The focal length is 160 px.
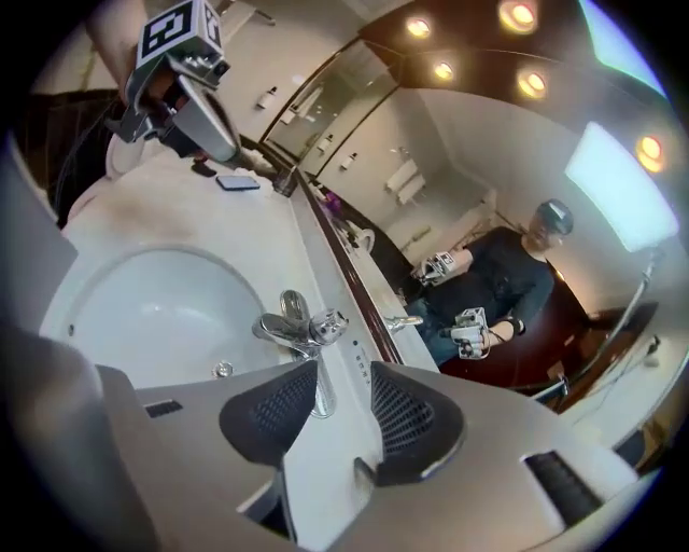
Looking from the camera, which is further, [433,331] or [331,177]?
[331,177]

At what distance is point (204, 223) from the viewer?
0.31 m

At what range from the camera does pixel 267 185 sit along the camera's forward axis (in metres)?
0.59

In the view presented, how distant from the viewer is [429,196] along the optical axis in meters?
1.67

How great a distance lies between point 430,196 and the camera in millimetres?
1663

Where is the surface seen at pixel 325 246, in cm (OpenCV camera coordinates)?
(-6.0, -8.9, 47.2)

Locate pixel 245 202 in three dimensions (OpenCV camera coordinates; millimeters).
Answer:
(-348, -259, 485)

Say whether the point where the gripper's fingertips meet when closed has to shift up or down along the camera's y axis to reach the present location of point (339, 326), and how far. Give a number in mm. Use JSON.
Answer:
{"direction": "down", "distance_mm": 25}

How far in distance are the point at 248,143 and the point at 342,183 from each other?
83.6cm

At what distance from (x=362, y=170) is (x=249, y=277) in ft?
4.65

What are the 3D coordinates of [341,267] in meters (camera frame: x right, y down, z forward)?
(-0.011, -0.021, 0.402)

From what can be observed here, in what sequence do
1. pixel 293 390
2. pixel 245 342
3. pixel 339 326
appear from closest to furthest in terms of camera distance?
1. pixel 293 390
2. pixel 339 326
3. pixel 245 342

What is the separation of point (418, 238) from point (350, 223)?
0.79m

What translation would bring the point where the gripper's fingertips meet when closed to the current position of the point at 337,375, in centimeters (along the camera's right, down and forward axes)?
(-1.1, 14.9, 19.5)

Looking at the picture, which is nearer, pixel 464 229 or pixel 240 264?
pixel 240 264

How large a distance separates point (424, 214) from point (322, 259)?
1.70m

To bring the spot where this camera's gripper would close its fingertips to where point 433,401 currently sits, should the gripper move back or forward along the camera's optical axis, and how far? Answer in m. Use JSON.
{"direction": "back", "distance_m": 0.054}

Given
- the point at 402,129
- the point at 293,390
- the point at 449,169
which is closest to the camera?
the point at 293,390

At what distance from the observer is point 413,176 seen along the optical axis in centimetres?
143.7

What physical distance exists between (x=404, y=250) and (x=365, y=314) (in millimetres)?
1663

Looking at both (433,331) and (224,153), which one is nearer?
(224,153)

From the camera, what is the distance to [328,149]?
1107mm

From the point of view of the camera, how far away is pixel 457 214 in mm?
1485

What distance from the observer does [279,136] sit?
4.049ft

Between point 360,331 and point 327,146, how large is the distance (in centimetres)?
139.0

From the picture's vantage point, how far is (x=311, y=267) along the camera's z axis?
1.624ft

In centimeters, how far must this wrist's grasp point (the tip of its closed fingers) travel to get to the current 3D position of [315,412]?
21.2
